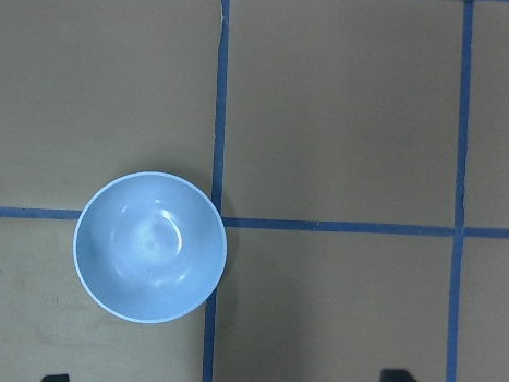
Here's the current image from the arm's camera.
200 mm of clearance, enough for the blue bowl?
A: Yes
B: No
A
